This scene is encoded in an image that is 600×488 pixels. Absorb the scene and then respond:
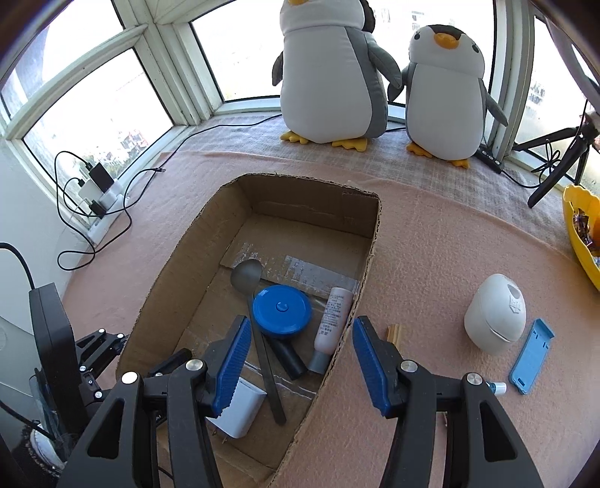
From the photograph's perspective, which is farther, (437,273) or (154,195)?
(154,195)

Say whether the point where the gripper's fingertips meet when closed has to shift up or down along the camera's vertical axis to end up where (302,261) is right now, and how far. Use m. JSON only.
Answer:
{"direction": "up", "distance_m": 0.036}

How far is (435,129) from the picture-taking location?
24.4 cm

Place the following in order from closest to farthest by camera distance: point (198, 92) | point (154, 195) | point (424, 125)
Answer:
point (424, 125) → point (154, 195) → point (198, 92)

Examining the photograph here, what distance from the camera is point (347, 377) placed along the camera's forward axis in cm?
17.6

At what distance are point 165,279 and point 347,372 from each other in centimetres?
18.6

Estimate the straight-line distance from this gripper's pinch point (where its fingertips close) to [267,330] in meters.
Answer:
0.059

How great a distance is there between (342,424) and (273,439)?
5.9 cm

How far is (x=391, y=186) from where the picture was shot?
0.268 m

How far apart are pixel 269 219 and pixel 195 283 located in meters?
0.113

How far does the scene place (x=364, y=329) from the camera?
101mm

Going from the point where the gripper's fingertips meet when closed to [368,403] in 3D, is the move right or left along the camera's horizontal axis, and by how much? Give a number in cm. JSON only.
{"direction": "right", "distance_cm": 5.4}

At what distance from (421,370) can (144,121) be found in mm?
722

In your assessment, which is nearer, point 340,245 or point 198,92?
point 340,245

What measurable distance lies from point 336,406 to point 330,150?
33.8cm

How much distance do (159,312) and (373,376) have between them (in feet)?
0.662

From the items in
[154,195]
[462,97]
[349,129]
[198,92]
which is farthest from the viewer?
[198,92]

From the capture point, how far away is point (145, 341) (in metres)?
0.180

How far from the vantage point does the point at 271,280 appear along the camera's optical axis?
228mm

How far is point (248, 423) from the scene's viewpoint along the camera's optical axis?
0.151m

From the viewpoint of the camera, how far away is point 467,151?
0.805ft

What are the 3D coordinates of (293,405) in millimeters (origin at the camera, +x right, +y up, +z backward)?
(-6, -121, -166)

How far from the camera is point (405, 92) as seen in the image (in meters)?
0.265

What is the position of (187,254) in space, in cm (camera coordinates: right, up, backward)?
(-11.4, 0.7, -21.4)

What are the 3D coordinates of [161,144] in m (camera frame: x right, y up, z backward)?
(-0.379, 0.314, -0.485)

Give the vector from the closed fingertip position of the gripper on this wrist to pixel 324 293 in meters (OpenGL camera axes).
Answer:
(0.020, 0.007, -0.081)

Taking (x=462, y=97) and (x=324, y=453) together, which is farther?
(x=462, y=97)
